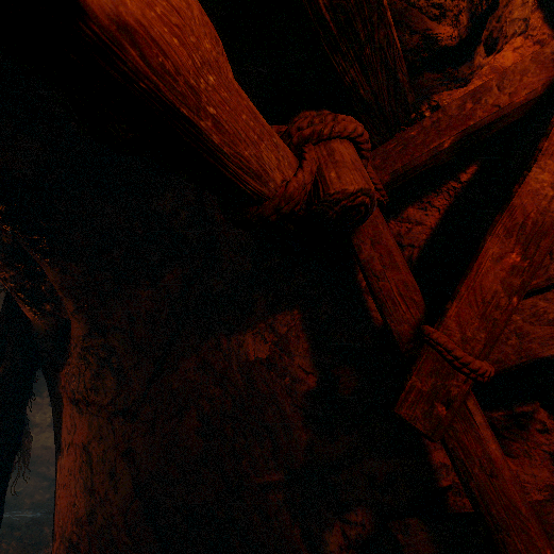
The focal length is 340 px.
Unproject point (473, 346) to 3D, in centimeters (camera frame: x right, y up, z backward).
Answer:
(70, -25, -127)

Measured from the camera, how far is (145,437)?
9.03 ft

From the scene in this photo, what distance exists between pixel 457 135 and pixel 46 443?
10.5 metres

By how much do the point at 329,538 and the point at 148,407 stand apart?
1694 mm

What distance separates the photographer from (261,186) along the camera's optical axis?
137cm

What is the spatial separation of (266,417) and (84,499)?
204 cm

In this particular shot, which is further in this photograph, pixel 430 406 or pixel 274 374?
pixel 274 374

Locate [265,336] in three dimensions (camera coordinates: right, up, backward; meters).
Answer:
(-0.09, -0.41, -2.31)

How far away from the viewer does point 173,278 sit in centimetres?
302

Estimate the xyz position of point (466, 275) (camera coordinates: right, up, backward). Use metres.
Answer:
(0.72, 0.00, -1.35)

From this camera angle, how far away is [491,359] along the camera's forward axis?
4.99 feet

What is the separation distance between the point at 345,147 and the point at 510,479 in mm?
1447

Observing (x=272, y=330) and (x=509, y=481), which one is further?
(x=272, y=330)

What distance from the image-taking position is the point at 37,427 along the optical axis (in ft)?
25.4

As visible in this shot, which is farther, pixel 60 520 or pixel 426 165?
pixel 60 520

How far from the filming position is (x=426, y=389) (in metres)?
1.30

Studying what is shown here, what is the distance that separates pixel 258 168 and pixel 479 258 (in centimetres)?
90

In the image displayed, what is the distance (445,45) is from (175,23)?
4.15 feet

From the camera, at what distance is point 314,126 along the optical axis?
1.53 m

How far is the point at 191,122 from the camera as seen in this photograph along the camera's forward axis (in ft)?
3.33

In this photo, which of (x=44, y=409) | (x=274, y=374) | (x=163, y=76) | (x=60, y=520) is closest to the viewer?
(x=163, y=76)

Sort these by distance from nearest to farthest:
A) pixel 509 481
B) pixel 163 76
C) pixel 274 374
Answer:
pixel 163 76, pixel 509 481, pixel 274 374

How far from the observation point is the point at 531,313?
150cm
